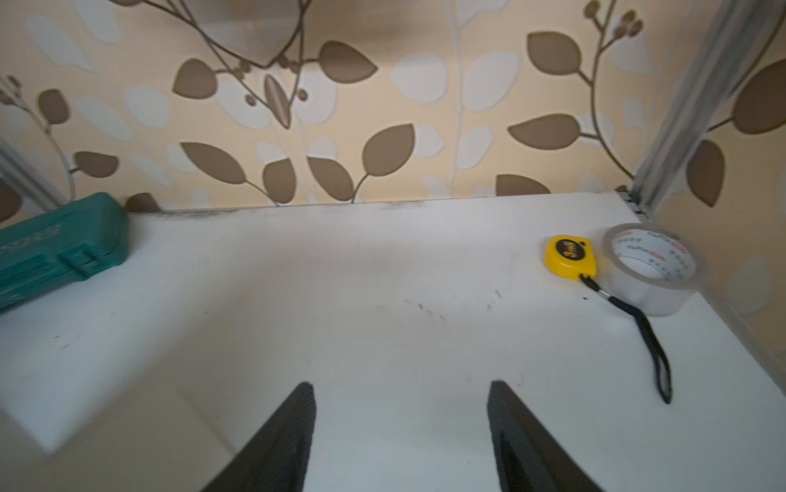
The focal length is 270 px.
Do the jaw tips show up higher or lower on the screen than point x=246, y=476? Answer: Higher
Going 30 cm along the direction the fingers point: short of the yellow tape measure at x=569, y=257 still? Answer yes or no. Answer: No
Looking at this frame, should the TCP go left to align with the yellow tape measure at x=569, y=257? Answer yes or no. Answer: No
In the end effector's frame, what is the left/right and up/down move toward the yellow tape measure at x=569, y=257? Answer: Right 20.5 cm and down 7.9 cm
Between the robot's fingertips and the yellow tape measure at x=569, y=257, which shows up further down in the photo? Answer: The robot's fingertips
